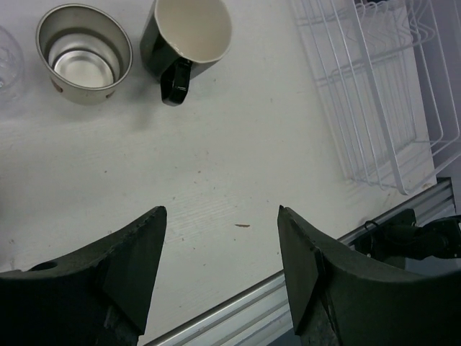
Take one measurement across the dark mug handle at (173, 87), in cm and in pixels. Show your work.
Physical size ≈ 4.6 cm
Edges: (171, 105), (178, 58)
Size in the image = √((178 − 171)² + (105 − 58)²) = 48 px
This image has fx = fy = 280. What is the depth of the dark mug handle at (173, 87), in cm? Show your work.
Distance = focal length × physical size ÷ size in the image = 280 × 4.6 ÷ 48 = 26.8 cm
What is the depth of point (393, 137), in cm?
61.9
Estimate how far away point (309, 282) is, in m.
0.090
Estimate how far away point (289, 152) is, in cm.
46.8
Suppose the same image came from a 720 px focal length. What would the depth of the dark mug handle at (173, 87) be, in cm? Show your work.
Distance = focal length × physical size ÷ size in the image = 720 × 4.6 ÷ 48 = 69.0 cm
